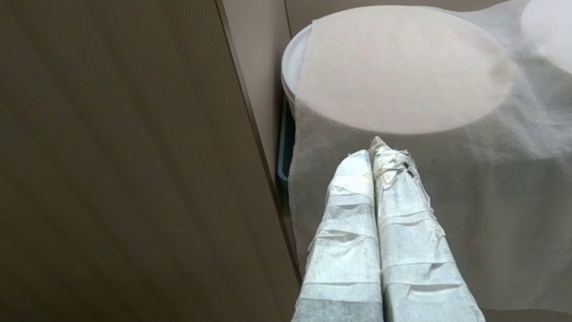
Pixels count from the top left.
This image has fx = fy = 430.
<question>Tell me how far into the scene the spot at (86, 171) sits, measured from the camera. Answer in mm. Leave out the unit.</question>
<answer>370</answer>
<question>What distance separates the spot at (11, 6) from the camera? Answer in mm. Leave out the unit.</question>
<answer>278</answer>
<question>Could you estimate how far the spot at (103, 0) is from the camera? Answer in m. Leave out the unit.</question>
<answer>0.271</answer>
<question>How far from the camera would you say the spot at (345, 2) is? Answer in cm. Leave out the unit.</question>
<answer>62.3</answer>
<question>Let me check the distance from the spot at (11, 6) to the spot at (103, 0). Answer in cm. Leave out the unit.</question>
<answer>5.6</answer>
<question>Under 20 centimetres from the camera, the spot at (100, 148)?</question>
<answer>no</answer>
